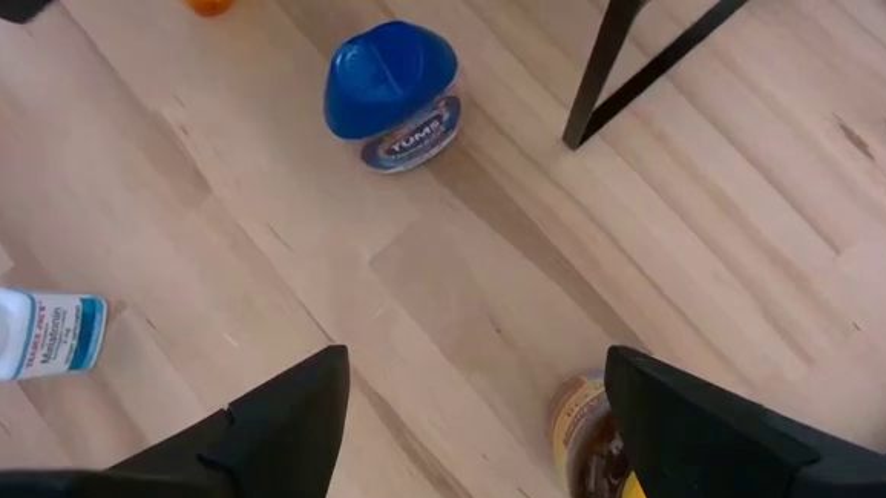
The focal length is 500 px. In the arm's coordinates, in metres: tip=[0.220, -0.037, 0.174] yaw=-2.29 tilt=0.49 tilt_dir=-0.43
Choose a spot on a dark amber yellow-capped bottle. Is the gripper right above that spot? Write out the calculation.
Dark amber yellow-capped bottle: pixel (601, 460)
Spot straight below the gripper: (501, 343)
Error right in the picture ≈ 0.039 m
Error up in the picture ≈ -0.040 m
Picture right, in the arm's axes = (cos(yaw), sin(yaw)) = (cos(-2.29), sin(-2.29)) = (-0.659, -0.752)
Picture up, in the arm's axes = (-sin(yaw), cos(yaw)) = (0.752, -0.659)
Move = error right × picture right + error up × picture up = 0.039 × (-0.659, -0.752) + (-0.040) × (0.752, -0.659) = (-0.056, -0.003) m
New position = tip + move = (0.220, -0.037) + (-0.056, -0.003) = (0.164, -0.040) m
Distance to move = √((-0.056)² + (-0.003)²) = 0.056 m
Lined up (within 0.02 m)? 0.056 ≥ 0.02, so no
